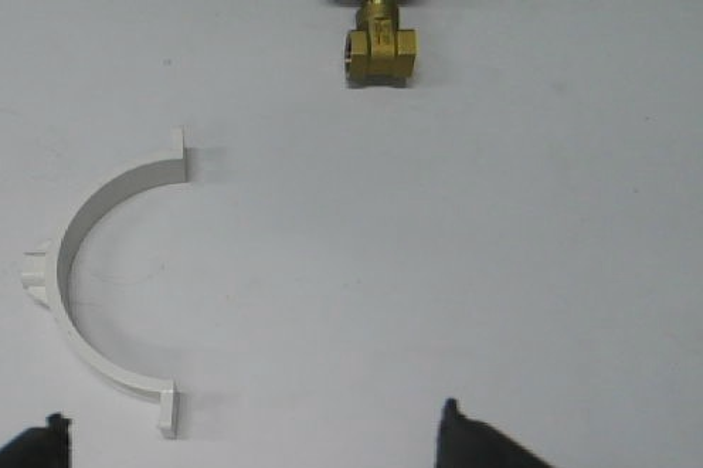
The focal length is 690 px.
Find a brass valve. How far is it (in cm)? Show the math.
Pixel: (380, 48)
Edges: (346, 43), (417, 43)
Span in pixels = 417 - 346 = 71 px
True span ≈ 3.7 cm
Depth = focal length * true span / span in pixels = 690 * 3.7 / 71 = 36.0 cm
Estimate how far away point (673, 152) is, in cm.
36.5
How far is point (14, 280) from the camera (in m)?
0.333
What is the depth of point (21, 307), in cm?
32.8
